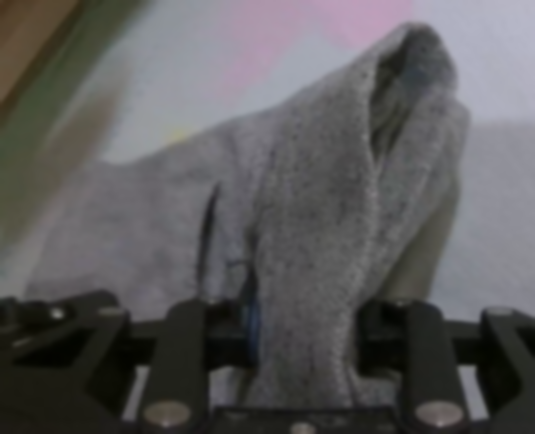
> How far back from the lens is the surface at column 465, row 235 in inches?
approx. 7.5 inches
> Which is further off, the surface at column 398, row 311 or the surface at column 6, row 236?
the surface at column 6, row 236
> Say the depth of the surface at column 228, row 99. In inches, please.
approx. 14.6 inches
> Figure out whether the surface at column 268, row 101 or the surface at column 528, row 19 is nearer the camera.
the surface at column 528, row 19
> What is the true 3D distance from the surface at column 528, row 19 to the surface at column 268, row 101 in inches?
approx. 7.4 inches
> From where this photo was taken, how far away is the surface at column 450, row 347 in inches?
approx. 3.0 inches
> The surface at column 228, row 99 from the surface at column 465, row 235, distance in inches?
approx. 9.5 inches
